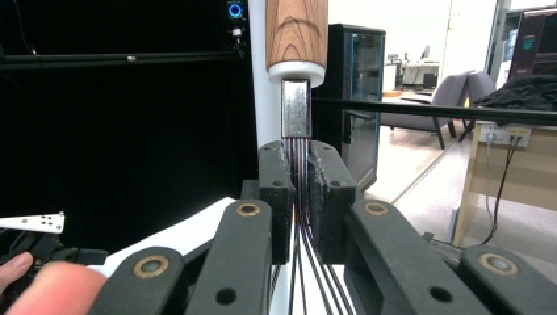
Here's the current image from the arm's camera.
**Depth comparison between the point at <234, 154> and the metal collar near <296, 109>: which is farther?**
the point at <234, 154>

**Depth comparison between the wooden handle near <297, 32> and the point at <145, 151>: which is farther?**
the point at <145, 151>

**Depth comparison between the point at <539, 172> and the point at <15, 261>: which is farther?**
the point at <539, 172>

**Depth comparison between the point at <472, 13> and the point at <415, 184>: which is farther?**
the point at <472, 13>

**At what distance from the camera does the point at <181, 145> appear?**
123.3 centimeters

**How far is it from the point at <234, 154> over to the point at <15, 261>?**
121.0 centimeters

